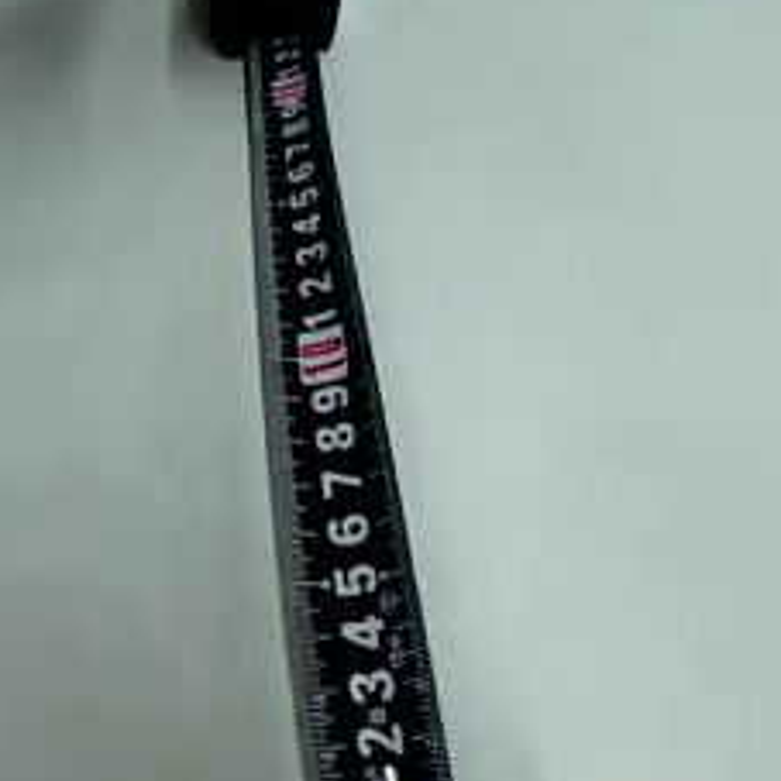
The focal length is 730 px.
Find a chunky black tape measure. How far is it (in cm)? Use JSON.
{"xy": [369, 724], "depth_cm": 12.2}
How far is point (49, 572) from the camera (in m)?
0.14
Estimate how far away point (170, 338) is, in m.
0.17
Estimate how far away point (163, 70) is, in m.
0.21
